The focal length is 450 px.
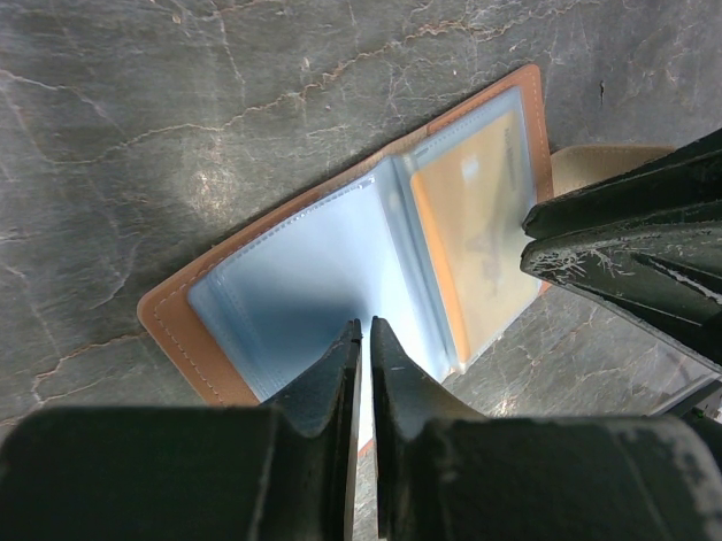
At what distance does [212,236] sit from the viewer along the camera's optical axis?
121 millimetres

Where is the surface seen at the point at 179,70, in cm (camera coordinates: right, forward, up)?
(-4.2, 10.5, 4.6)

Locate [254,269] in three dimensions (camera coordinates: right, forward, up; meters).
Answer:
(-0.030, 0.126, 0.000)

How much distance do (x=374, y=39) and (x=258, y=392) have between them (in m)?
0.111

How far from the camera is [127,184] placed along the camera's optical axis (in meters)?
0.106

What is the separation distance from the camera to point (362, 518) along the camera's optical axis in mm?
198

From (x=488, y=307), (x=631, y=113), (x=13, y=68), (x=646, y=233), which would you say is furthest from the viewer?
(x=631, y=113)

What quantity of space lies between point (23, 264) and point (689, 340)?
196 mm

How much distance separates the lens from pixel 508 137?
16.6cm

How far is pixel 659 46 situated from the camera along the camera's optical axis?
214 mm

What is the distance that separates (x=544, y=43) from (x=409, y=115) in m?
0.069

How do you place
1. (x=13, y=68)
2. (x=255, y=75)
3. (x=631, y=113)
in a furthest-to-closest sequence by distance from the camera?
(x=631, y=113)
(x=255, y=75)
(x=13, y=68)

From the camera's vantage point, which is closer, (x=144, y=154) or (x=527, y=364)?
(x=144, y=154)

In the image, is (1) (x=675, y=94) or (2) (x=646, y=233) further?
(1) (x=675, y=94)

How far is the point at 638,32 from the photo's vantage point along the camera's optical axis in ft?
0.658

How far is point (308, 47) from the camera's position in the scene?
0.393ft

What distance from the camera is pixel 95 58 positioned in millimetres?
95

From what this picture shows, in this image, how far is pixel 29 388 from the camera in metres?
0.108

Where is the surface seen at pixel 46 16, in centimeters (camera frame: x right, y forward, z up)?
(-6.2, 8.9, 5.0)

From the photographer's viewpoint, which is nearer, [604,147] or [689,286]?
[689,286]

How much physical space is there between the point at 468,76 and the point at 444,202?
0.044 metres

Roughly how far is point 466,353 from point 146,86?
0.475ft

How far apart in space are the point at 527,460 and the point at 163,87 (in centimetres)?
10.8
